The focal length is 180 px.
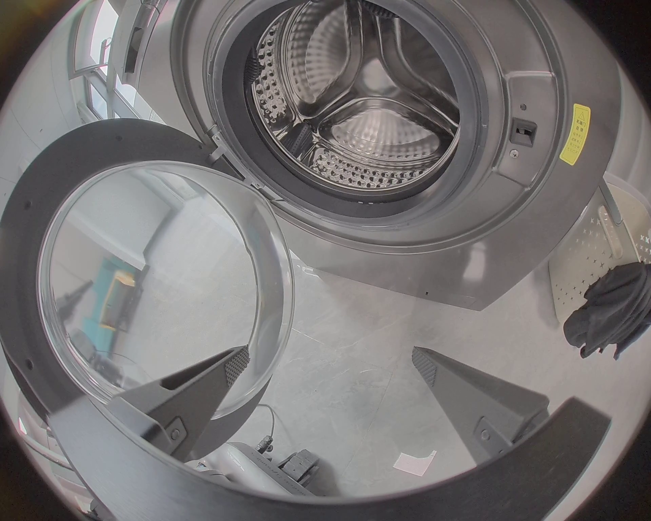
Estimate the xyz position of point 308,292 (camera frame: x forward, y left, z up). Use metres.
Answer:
(0.652, 0.065, -0.121)

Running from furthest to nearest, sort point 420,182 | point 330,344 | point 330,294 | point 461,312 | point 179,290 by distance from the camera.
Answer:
point 179,290, point 330,294, point 330,344, point 461,312, point 420,182

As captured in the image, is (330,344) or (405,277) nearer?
(405,277)

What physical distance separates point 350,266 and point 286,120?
450 millimetres

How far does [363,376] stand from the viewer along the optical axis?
43.7 centimetres

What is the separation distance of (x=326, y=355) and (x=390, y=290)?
0.930ft

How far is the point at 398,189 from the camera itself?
0.265 meters

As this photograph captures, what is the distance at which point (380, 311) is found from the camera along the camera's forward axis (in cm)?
51.2

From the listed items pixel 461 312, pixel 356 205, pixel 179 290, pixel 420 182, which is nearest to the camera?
pixel 420 182

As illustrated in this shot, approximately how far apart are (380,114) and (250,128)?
31.6cm

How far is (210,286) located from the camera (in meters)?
0.954

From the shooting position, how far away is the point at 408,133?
0.356m

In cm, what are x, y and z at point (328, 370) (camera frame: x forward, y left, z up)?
(48.2, -0.7, -33.2)

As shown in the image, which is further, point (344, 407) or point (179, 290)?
point (179, 290)

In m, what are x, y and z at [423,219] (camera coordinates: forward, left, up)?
(0.214, -0.129, 0.054)

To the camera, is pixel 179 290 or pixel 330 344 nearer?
pixel 330 344

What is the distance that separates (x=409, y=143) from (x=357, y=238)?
0.962 ft

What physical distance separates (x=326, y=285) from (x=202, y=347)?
0.735 meters

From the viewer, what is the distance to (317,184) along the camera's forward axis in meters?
0.334

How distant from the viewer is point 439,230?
0.219m

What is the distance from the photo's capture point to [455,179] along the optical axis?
0.147 metres

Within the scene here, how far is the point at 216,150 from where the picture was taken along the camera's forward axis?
0.790 feet

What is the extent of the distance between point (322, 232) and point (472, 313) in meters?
0.459
